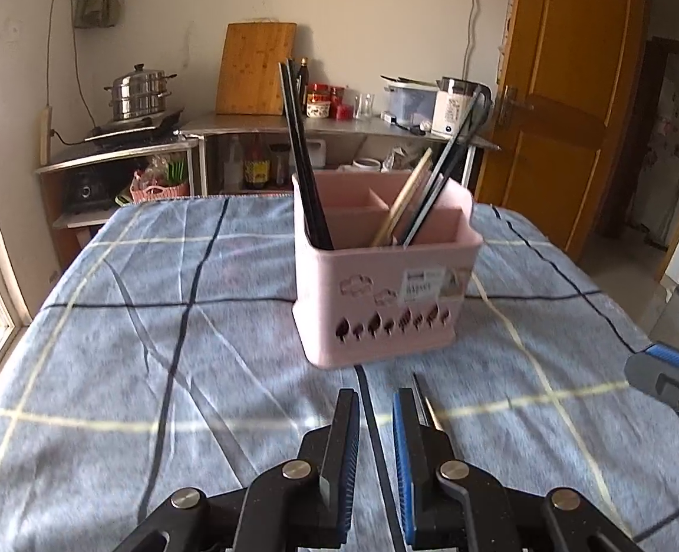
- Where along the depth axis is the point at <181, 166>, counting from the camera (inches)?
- Close to 48.3 inches.
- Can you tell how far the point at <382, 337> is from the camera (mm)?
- The camera is 310 millimeters from the point at <382, 337>.
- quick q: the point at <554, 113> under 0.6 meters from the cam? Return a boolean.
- false
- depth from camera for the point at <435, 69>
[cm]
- It's roughly 148.8 centimeters from the lens.
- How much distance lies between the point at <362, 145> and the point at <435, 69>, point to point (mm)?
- 527 millimeters or so.
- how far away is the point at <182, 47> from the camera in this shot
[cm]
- Depth: 130.6 centimeters.
